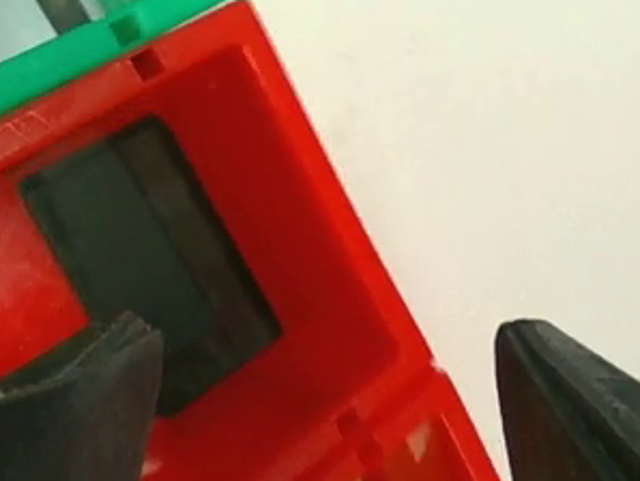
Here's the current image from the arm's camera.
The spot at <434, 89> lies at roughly 13.6 inches from the camera.
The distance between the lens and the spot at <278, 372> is 11.1 inches.
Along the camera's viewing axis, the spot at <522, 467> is 5.1 inches out.
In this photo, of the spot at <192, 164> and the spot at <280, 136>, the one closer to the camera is the spot at <280, 136>.
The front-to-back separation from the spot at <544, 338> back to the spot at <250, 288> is 6.7 inches.
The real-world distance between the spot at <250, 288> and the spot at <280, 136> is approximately 3.3 inches.
